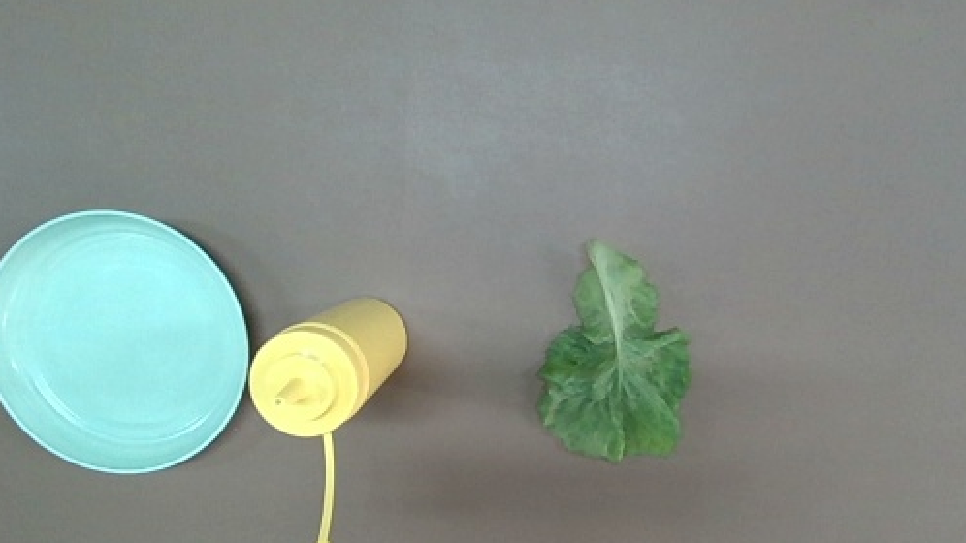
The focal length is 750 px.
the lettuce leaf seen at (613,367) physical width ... 10.7 cm
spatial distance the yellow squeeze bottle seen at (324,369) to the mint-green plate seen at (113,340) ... 26.3 cm
